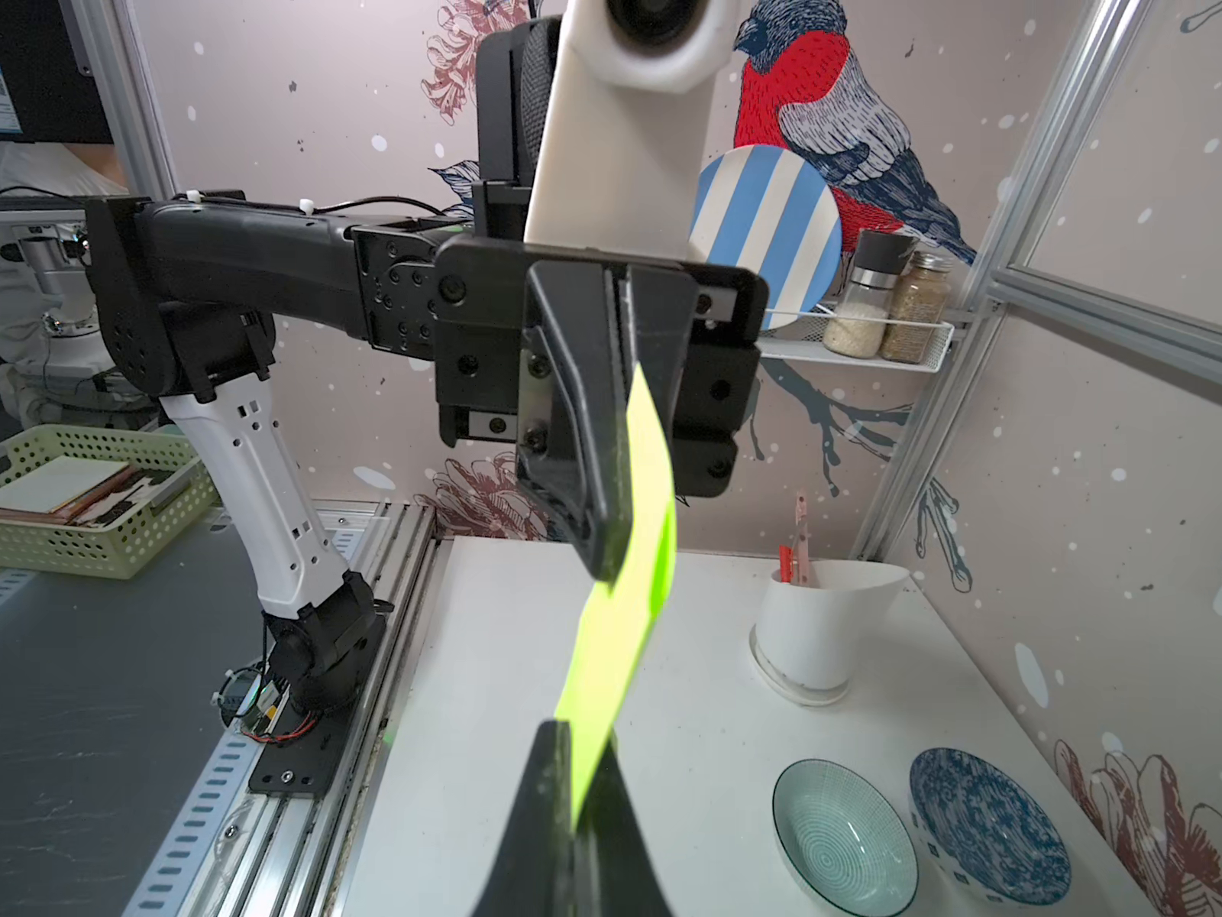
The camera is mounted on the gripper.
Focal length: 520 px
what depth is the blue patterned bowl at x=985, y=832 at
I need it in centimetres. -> The depth is 48.1 centimetres.
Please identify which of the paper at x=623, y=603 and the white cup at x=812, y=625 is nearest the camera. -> The paper, it seems.
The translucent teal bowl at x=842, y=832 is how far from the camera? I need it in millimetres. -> It's about 457 millimetres away.
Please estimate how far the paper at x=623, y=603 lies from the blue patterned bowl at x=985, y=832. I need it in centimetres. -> ~62.9 centimetres
